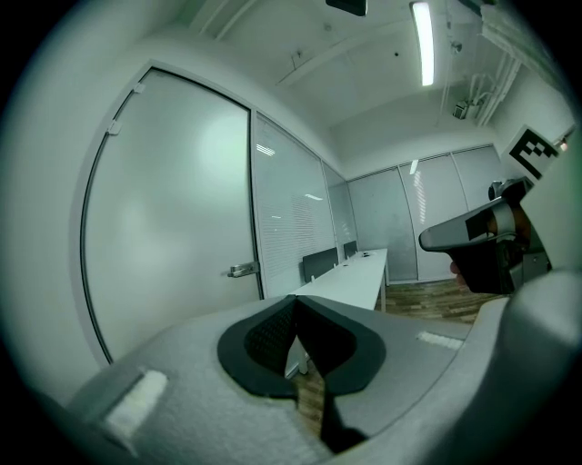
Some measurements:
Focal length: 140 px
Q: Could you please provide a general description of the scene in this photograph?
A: The photograph shows an indoor room with pale walls, frosted or translucent panels and a long white table with dark screens on it. A dark gripper occupies the lower foreground, and another black device is visible on the right. The visible part of the floor has a wood-like pattern.
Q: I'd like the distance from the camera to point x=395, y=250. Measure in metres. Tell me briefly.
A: The depth of point x=395, y=250 is 2.27 metres.
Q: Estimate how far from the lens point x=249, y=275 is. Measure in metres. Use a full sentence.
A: From where the picture was taken, point x=249, y=275 is about 0.79 metres away.
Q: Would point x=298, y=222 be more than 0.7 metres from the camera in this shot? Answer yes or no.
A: yes
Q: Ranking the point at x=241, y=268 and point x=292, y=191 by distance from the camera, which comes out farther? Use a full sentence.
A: When the point at x=241, y=268 and point x=292, y=191 are compared by camera distance, the farther is point x=292, y=191.
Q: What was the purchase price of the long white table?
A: The photograph cannot show that.
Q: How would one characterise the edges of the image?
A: Dark and curved, with wide-angle distortion.
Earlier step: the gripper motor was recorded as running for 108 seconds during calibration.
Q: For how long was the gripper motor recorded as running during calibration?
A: The gripper motor was recorded as running for 108 seconds.
